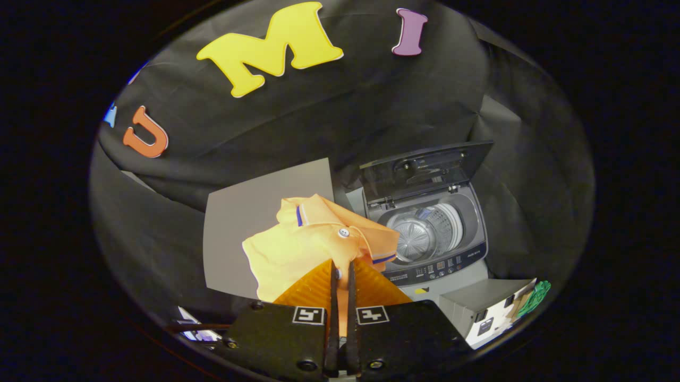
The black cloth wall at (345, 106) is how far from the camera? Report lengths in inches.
roughly 21 inches

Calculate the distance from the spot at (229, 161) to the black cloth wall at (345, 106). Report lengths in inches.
roughly 23 inches

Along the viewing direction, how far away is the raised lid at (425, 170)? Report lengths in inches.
roughly 15 inches

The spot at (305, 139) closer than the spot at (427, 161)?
no

